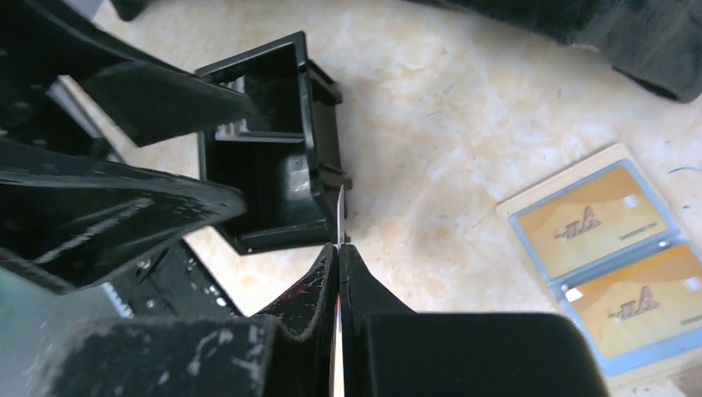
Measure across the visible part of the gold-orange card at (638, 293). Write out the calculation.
True span: about 5.5 cm
Opposite edges: (628, 266), (658, 341)
Apparent span = sqrt((658 - 628)^2 + (341 - 266)^2) = 81 px
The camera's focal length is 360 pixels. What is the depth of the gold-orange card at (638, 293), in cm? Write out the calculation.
Distance = focal length * true span / apparent span = 360 * 5.5 / 81 = 24.4 cm
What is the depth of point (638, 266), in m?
0.257
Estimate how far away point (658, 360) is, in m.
0.251
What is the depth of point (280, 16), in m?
0.400
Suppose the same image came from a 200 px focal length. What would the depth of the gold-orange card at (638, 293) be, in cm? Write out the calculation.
Distance = focal length * true span / apparent span = 200 * 5.5 / 81 = 13.6 cm
